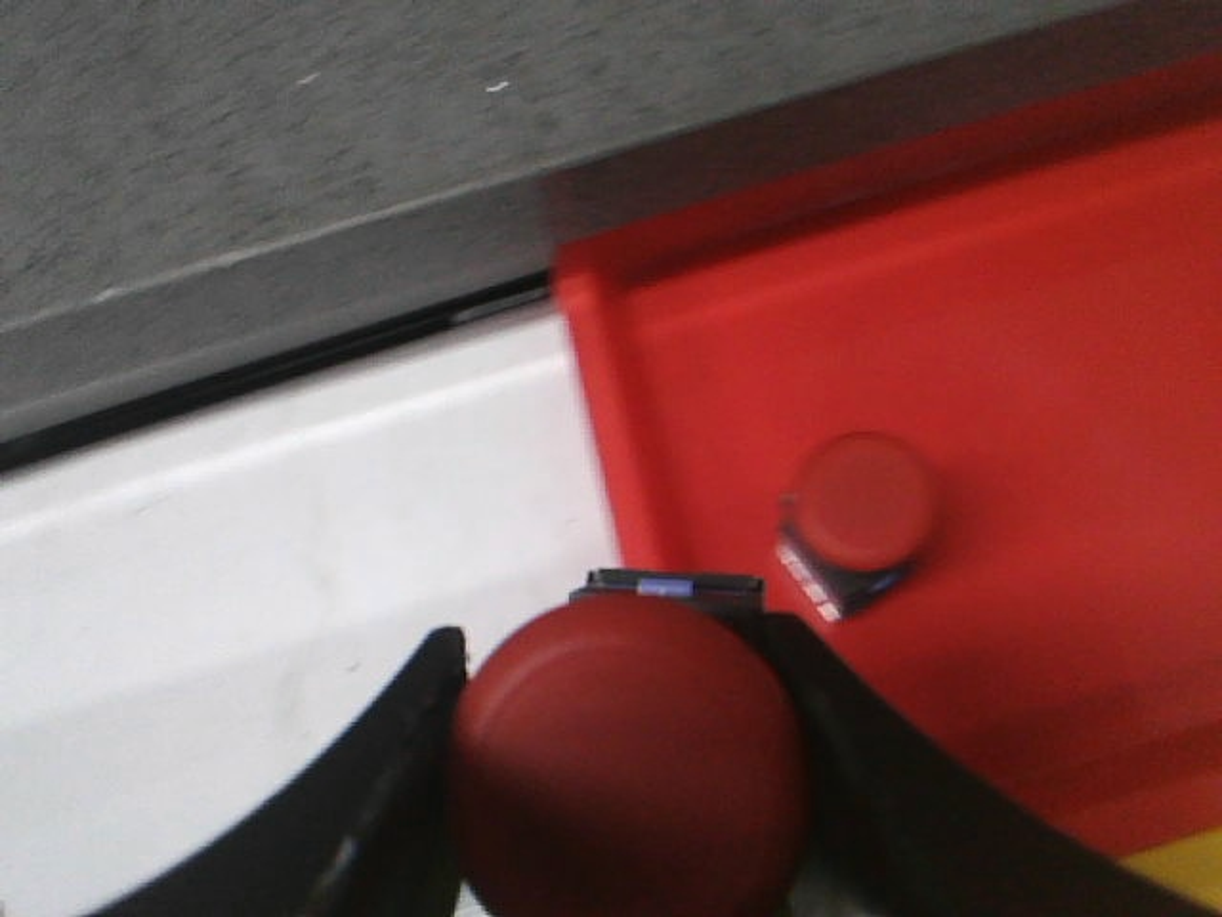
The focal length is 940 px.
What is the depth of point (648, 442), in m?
0.332
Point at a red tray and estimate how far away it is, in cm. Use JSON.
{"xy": [1016, 316], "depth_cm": 34.5}
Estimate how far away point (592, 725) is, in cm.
8.5
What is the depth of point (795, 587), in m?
0.318
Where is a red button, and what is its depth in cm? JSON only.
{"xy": [631, 763], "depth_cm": 8.3}
